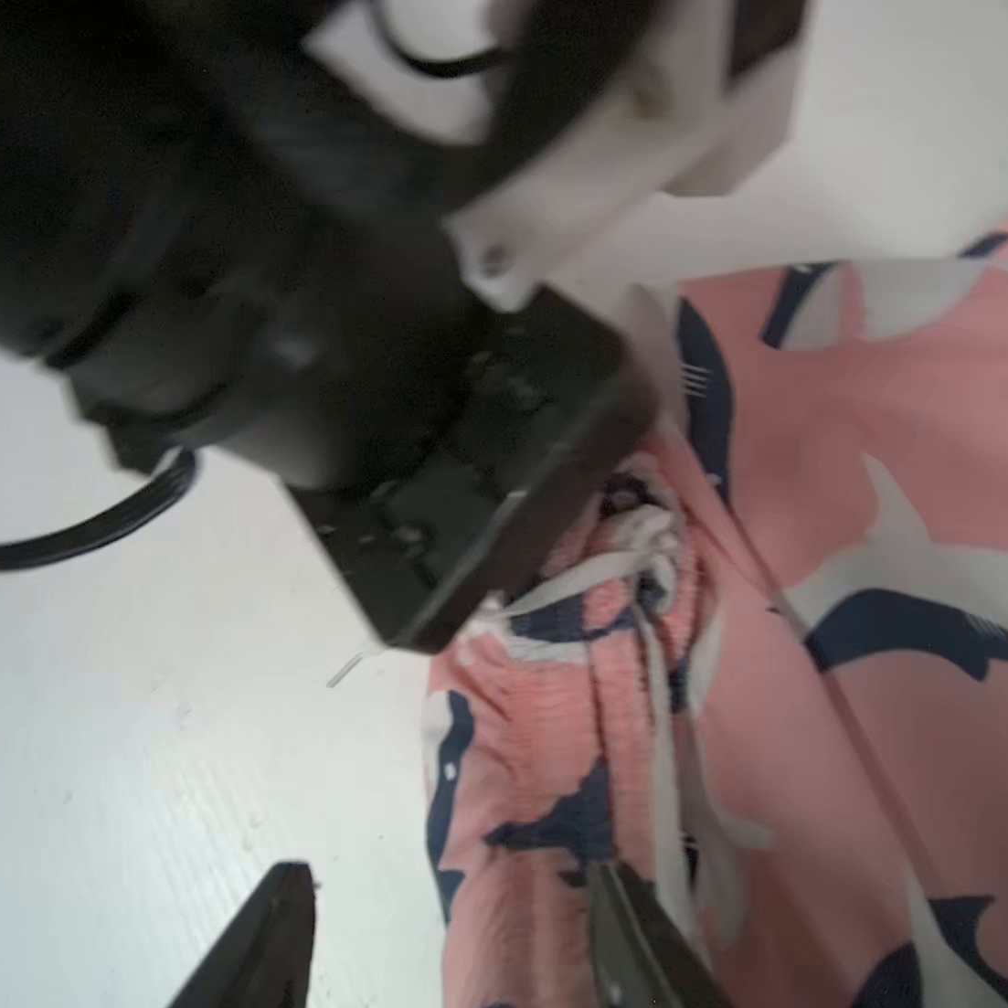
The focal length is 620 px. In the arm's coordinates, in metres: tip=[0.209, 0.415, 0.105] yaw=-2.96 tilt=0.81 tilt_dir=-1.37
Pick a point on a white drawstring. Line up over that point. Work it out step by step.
White drawstring: at (659, 724)
Going straight down, the gripper lands at: (450, 854)
Offset right in the picture ≈ 0.053 m
Offset up in the picture ≈ 0.029 m
Picture right, in the arm's axes = (cos(yaw), sin(yaw)) = (cos(-2.96), sin(-2.96)) = (-0.984, -0.181)
Picture up, in the arm's axes = (-sin(yaw), cos(yaw)) = (0.181, -0.984)
Move = offset right × picture right + offset up × picture up = 0.053 × (-0.984, -0.181) + 0.029 × (0.181, -0.984) = (-0.047, -0.038) m
Goal = tip + move = (0.209, 0.415) + (-0.047, -0.038) = (0.162, 0.377) m
Length of the move = √((-0.047)² + (-0.038)²) = 0.060 m
Lined up before the move (within 0.02 m)? 0.060 ≥ 0.02, so no
